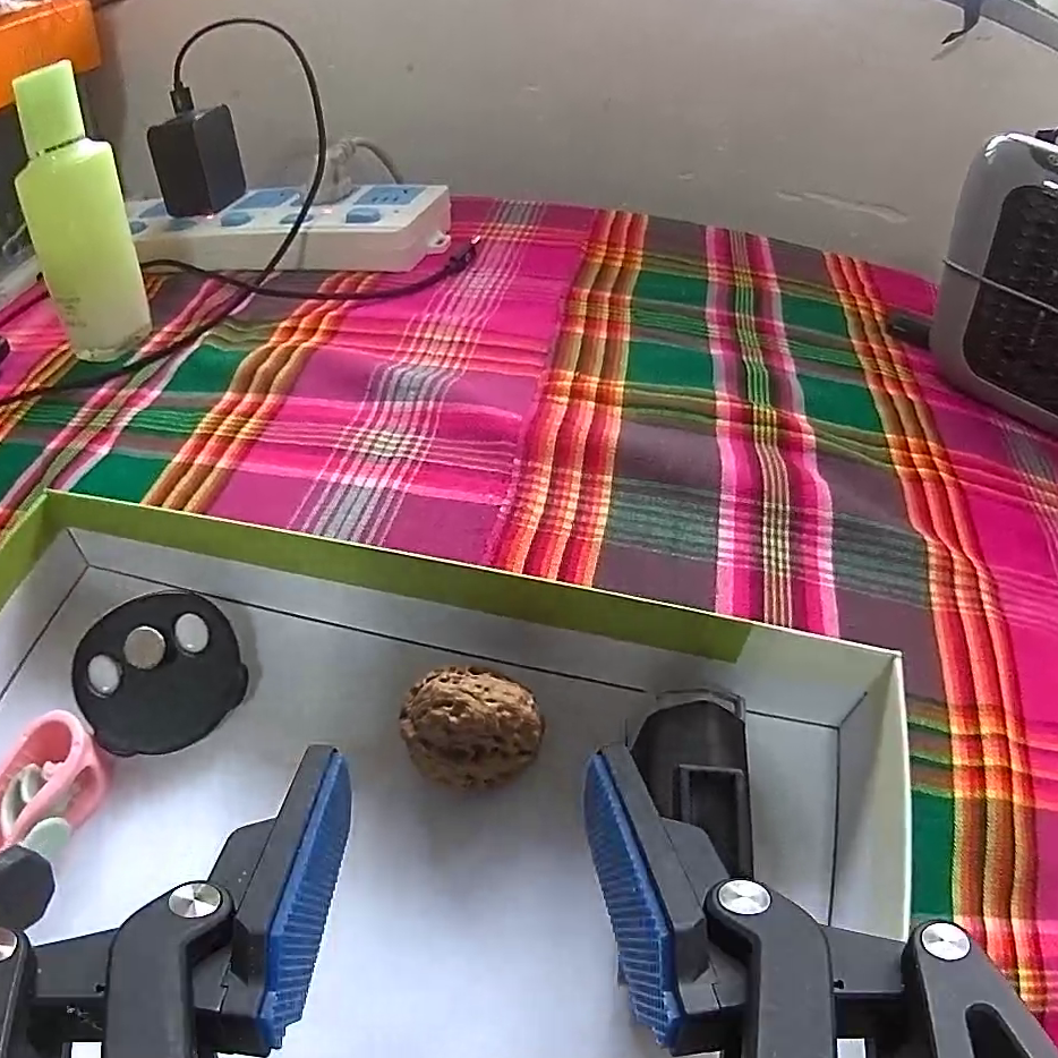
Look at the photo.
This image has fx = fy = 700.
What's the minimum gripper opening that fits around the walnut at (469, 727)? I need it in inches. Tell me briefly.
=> The walnut at (469, 727) is approximately 1.2in in width.
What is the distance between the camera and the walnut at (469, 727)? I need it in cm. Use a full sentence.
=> The distance from the camera to the walnut at (469, 727) is 14.2cm.
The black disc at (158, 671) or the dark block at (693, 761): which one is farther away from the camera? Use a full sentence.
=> Comparing how far the black disc at (158, 671) and the dark block at (693, 761) are from the camera, the farther is the black disc.
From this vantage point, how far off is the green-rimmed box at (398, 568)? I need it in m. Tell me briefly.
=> The depth of the green-rimmed box at (398, 568) is 0.165m.
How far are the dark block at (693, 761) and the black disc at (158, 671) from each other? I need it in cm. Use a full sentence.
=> The vector from the dark block at (693, 761) to the black disc at (158, 671) has a length of 12.7cm.
